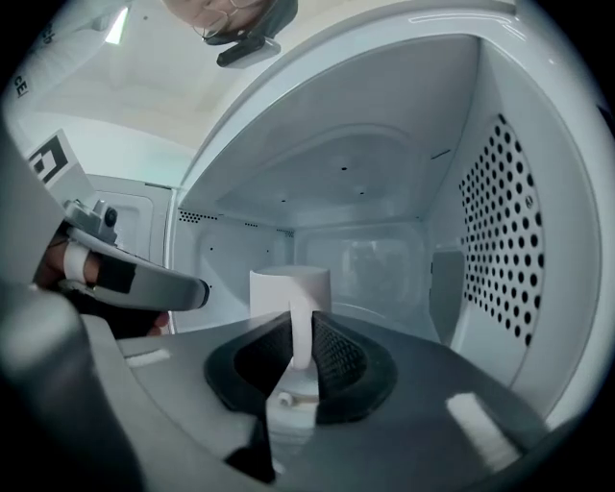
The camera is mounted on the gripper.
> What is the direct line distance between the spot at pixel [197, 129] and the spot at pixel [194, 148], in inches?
17.7 in
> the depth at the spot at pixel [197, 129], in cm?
181.4 cm
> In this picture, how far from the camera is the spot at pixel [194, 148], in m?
1.816 m
